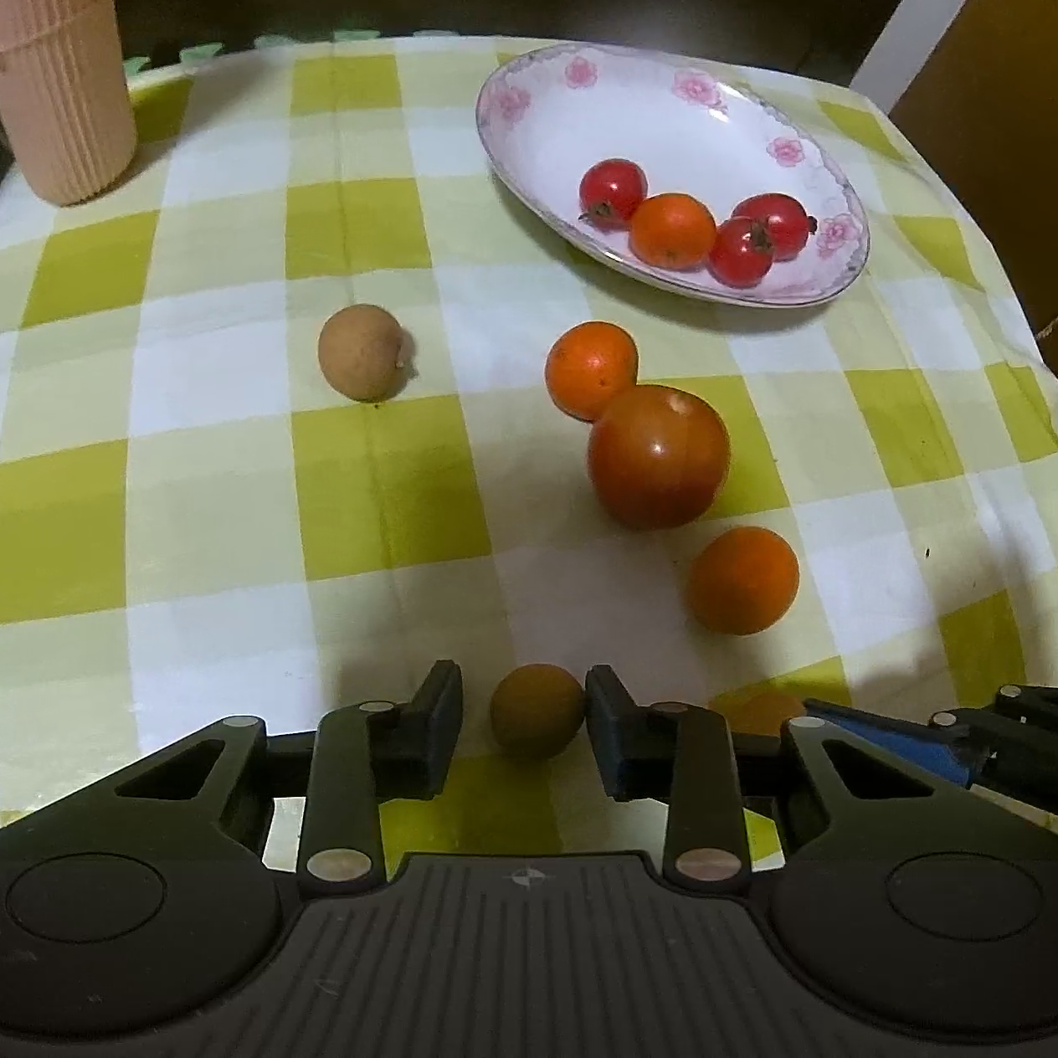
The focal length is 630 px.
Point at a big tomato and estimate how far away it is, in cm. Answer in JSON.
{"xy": [657, 456], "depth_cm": 17.0}
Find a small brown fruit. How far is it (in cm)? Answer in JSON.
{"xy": [536, 713], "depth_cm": 15.4}
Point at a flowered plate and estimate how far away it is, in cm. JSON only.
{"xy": [530, 113], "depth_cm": 23.9}
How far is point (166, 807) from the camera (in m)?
0.064
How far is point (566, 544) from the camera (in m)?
0.192
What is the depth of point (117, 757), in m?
0.139
